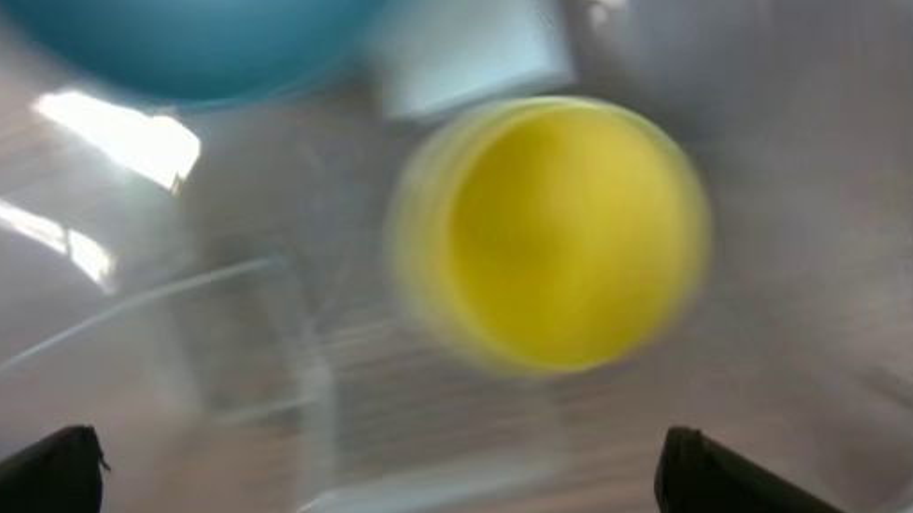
(1) What distance along the pointing axis separates the jaws from the light blue bowl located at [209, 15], in m?
Solution: 0.190 m in the pointing direction.
(2) up/down in my cam frame to face the light blue bowl
Solution: Shift up.
(3) How far is the light blue bowl displaced sideways from the gripper fingers, in m?
Solution: About 0.073 m to the left.
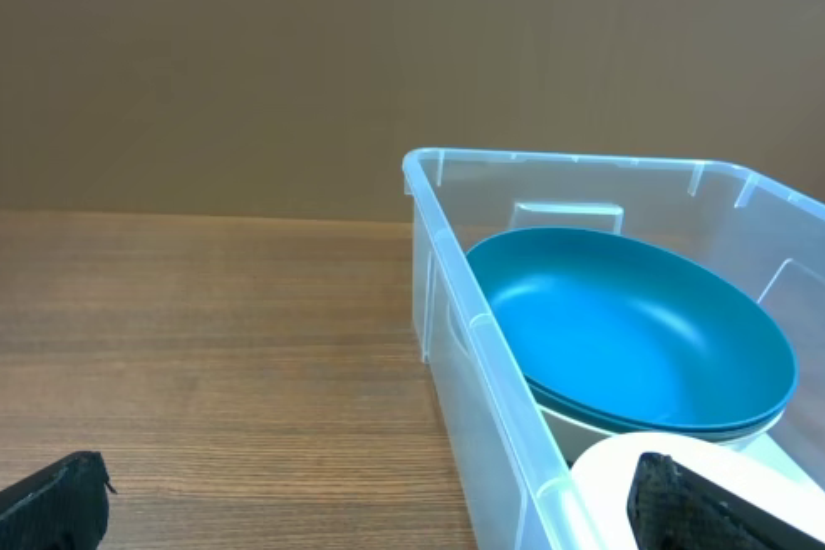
(4) What distance along the pointing axis separates the jaws from the blue bowl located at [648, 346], in m?
Solution: 0.257 m in the pointing direction.
(5) How far is the blue bowl displaced sideways from the gripper fingers, in m?
Solution: About 0.195 m to the right.
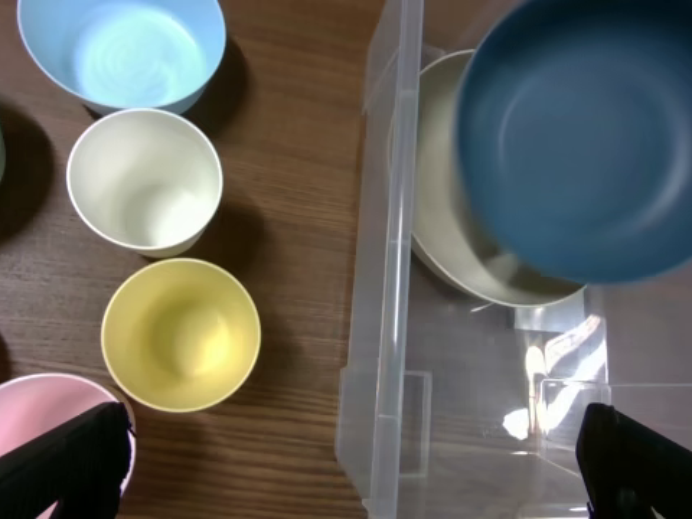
(6) What distance along the pointing axis separates the jaws from the blue bowl located at [607, 84], in m?
Solution: 0.272 m in the pointing direction.
(7) How far is the blue bowl located at [607, 84] displaced sideways from the gripper fingers, in m?
Solution: About 0.173 m to the right.
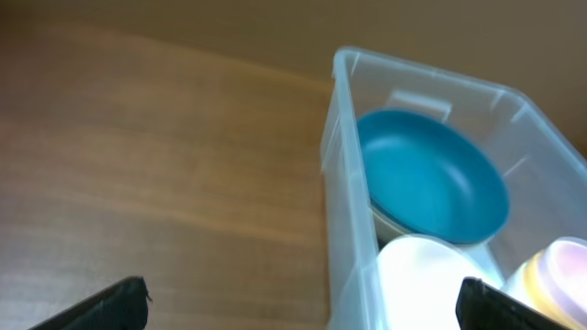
(8) What distance along the pointing axis separates the jaws from the blue bowl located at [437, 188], in m?
Solution: 0.310 m in the pointing direction.
(9) How far is the blue bowl displaced sideways from the gripper fingers, in m?
Solution: About 0.176 m to the right.
